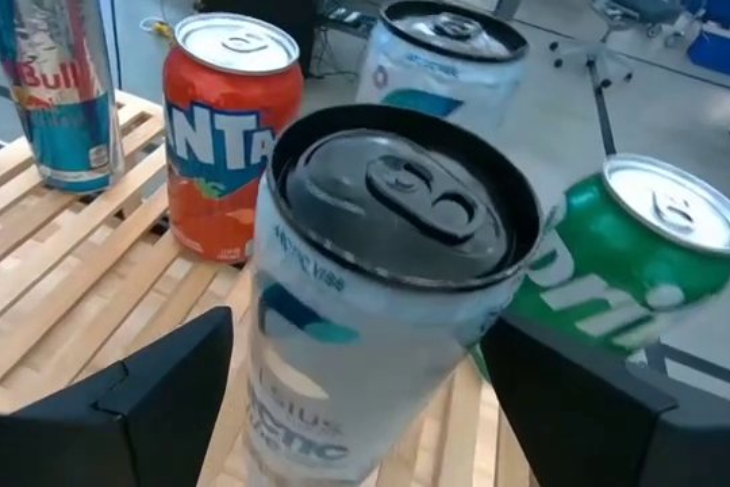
Q1. Is the orange Fanta can near column 229, row 135 in the direction the gripper goes when it moves right in the camera image?
A1. no

Q2. With +z pointing forward from the camera, does the slim Red Bull can near column 54, row 94 have the greater z coordinate compared with the pale dark-lidded can near column 440, row 54?
A2. yes

Q3. To centre the slim Red Bull can near column 54, row 94 by extending the frame, which side should I extend, left or right?
A3. left

Q4. If a sensor reports each object's distance from the lens in meters, which reading would be higher, the slim Red Bull can near column 54, row 94 or the pale dark-lidded can near column 440, row 54?
A4. the slim Red Bull can

Q5. In the picture, if the slim Red Bull can near column 54, row 94 slid a little to the right, would the sideways gap between the slim Red Bull can near column 54, row 94 and the pale dark-lidded can near column 440, row 54 widen?
A5. no

Q6. Someone behind the camera is looking at the pale dark-lidded can near column 440, row 54. Which way should they turn their head to see the orange Fanta can near column 229, row 135, right or left?
A6. left

